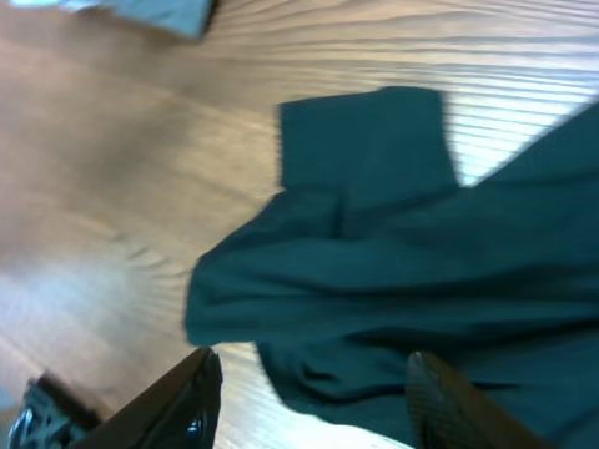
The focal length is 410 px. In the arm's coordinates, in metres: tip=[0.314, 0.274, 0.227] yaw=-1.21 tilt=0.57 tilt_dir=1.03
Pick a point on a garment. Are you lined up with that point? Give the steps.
Garment: pixel (533, 275)
Spot straight below the gripper: (426, 272)
Offset right in the picture ≈ 0.073 m
Offset up in the picture ≈ 0.001 m
Picture right, in the arm's axes = (cos(yaw), sin(yaw)) = (cos(-1.21), sin(-1.21)) = (0.353, -0.936)
Picture up, in the arm's axes = (-sin(yaw), cos(yaw)) = (0.936, 0.353)
Move = offset right * picture right + offset up * picture up = 0.073 * (0.353, -0.936) + 0.001 * (0.936, 0.353) = (0.027, -0.068) m
New position = tip + move = (0.314, 0.274) + (0.027, -0.068) = (0.341, 0.206) m
Length of the move = sqrt(0.027^2 + (-0.068)^2) = 0.073 m
Lined up (within 0.02 m)? 0.073 >= 0.02, so no
